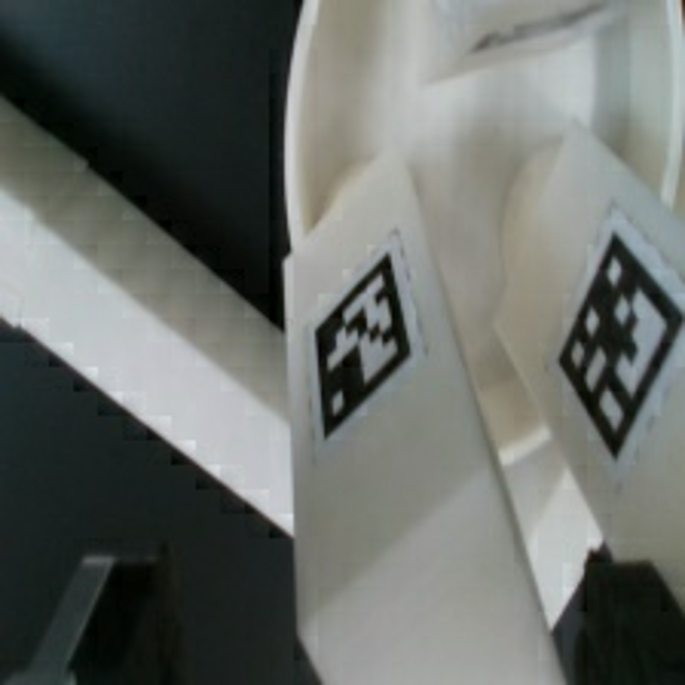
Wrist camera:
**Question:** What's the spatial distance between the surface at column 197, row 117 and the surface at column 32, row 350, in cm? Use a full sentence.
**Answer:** In the real scene, the surface at column 197, row 117 and the surface at column 32, row 350 are separated by 7.9 cm, point to point.

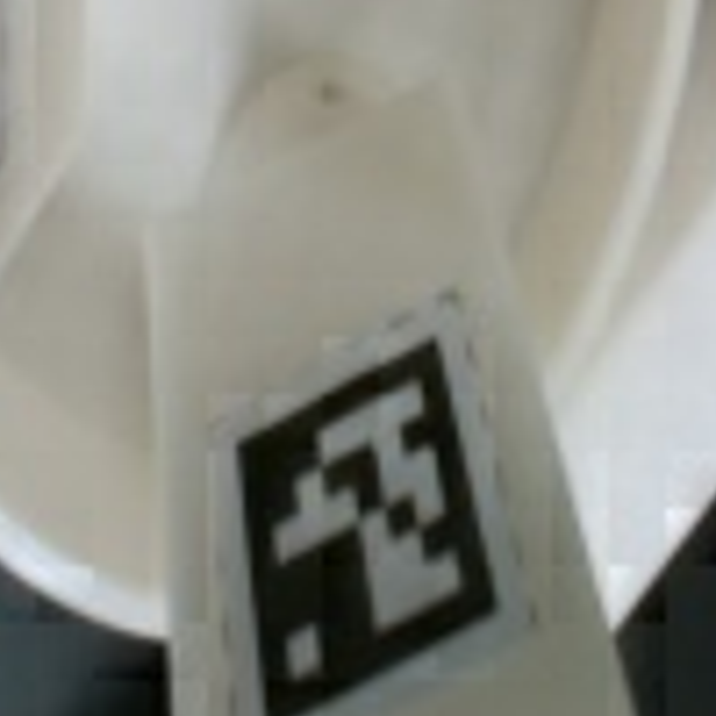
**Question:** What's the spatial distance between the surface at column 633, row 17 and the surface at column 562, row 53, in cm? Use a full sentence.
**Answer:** In the real scene, the surface at column 633, row 17 and the surface at column 562, row 53 are separated by 1.2 cm, point to point.

